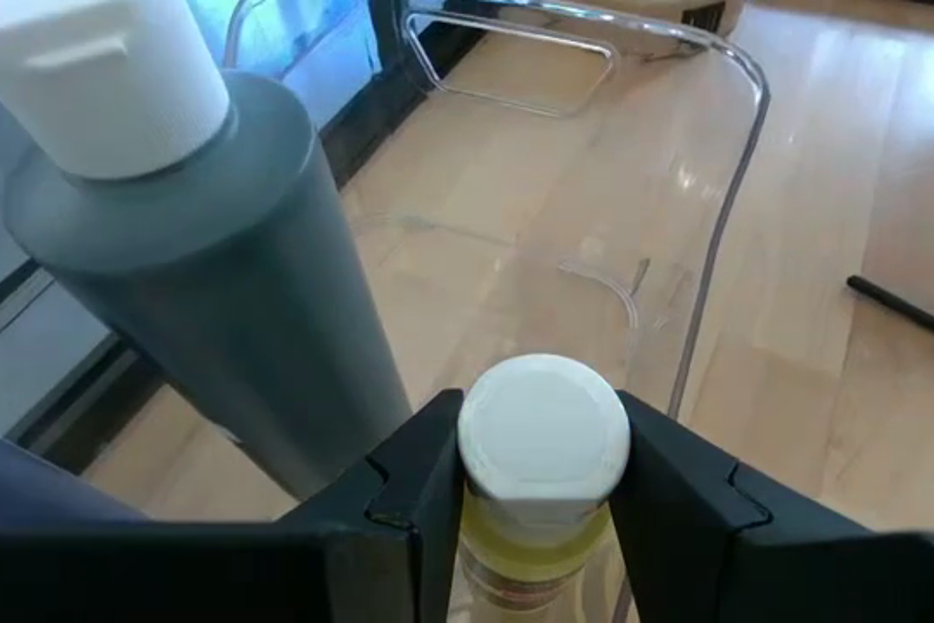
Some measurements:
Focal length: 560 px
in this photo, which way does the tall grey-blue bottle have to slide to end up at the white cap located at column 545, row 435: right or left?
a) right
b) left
a) right

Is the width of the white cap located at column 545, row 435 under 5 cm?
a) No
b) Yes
b) Yes

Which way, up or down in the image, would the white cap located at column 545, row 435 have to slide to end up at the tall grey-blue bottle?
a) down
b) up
b) up

